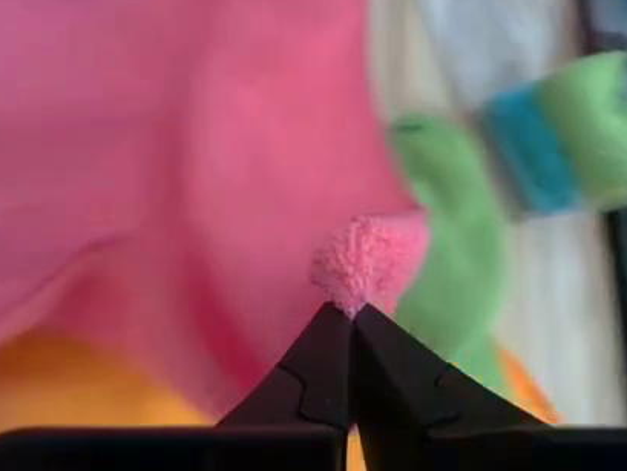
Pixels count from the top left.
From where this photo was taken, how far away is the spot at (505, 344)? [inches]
approx. 14.3 inches

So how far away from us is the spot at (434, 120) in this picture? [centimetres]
approx. 33.7 centimetres

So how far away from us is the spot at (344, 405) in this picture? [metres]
approx. 0.064 metres

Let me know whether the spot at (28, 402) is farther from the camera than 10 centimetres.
yep

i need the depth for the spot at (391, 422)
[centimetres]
approx. 7.3 centimetres

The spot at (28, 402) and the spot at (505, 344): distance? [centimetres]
approx. 31.2 centimetres

